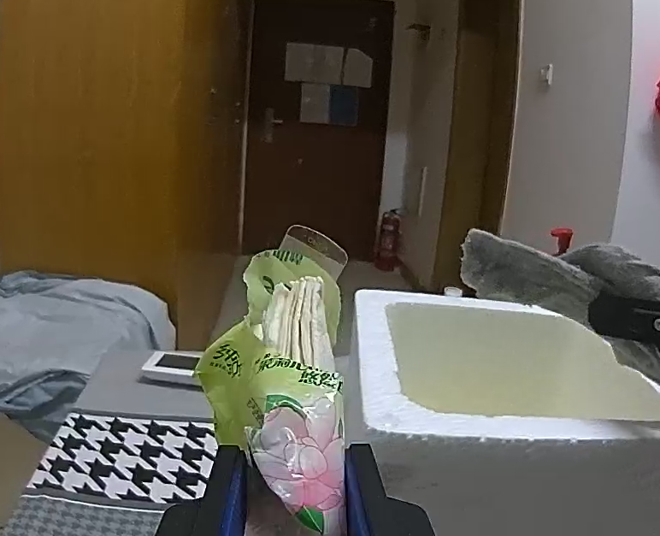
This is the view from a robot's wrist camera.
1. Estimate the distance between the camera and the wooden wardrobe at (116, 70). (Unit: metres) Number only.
1.30
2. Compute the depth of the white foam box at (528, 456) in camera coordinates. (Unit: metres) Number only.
0.18
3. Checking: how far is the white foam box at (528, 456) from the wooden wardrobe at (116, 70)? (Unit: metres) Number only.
1.44
